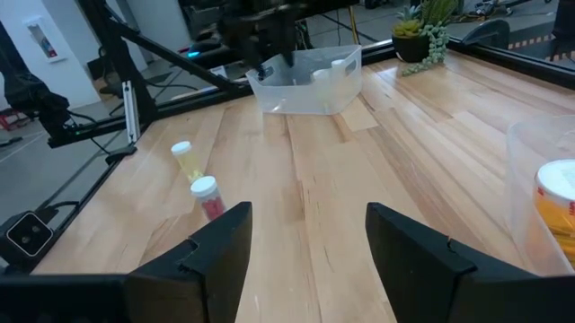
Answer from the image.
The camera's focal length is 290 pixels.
Query: Depth reading at the spot at pixel [406, 267]? A rough figure will do.
Result: About 8 cm.
Query: please estimate depth for the spot at pixel [557, 300]
A rough figure will do.
Result: About 4 cm.
Query: Estimate the camera's range to the spot at pixel [126, 102]. A rough figure will do.
Result: About 66 cm.
Query: dist the spot at pixel [406, 267] to the spot at pixel [170, 257]? A rough figure will do.
Result: About 6 cm.
Query: Checking: how far is the spot at pixel [213, 282] from my camera right now? A rough figure will do.
Result: About 6 cm.
Query: Does the spot at pixel [170, 257] fall at a range of less than 3 cm from the camera? True or false?
Result: False.
Query: In the actual world, the spot at pixel [213, 282] is how far from the spot at pixel [229, 27]? A rough figure will do.
Result: About 38 cm.
